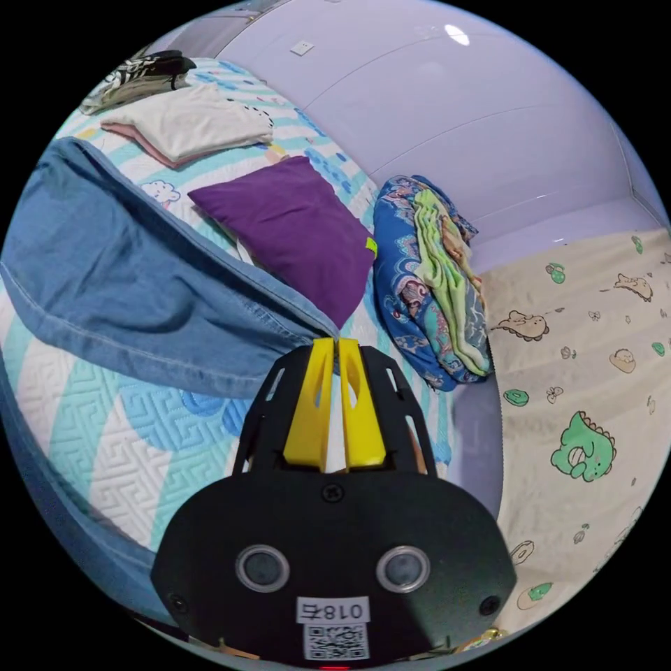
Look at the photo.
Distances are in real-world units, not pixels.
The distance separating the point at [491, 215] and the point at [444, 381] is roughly 52.0 inches.
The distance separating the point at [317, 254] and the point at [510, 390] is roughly 30.7 inches.
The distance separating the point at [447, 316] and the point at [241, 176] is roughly 25.3 inches.
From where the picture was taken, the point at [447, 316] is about 20.9 inches away.
